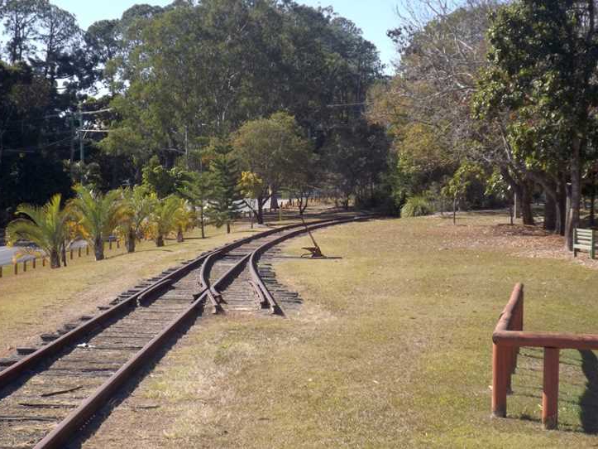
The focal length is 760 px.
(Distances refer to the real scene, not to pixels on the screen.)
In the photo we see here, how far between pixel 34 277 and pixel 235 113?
44.1 meters

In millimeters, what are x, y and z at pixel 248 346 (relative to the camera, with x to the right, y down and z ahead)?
(-693, 1675, 10479)

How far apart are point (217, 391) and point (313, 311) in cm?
560

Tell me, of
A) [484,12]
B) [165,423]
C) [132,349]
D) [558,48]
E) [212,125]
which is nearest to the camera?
[165,423]

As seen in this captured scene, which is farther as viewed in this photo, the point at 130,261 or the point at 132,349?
the point at 130,261

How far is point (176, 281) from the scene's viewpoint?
17.8 metres

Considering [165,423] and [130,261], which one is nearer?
[165,423]

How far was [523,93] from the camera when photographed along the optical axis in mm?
23935

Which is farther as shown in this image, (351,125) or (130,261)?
(351,125)

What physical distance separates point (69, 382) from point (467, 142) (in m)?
24.8

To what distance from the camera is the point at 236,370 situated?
30.0 ft

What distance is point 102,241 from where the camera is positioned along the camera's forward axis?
26.7 m

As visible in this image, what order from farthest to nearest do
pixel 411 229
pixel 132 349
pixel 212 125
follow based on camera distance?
pixel 212 125 > pixel 411 229 > pixel 132 349

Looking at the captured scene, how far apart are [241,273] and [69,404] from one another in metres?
11.7

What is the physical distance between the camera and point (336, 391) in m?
8.21

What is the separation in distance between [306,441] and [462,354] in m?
4.20

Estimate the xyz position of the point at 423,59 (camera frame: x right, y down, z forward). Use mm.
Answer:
(5132, -6830, 31753)

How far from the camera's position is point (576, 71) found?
75.4 ft

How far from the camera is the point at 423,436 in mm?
6766

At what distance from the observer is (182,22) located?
62.0 m

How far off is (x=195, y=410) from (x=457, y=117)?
81.4 feet

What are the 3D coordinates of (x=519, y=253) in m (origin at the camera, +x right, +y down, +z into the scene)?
(7.12, 0.92, 24.92)

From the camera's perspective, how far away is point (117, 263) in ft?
76.2
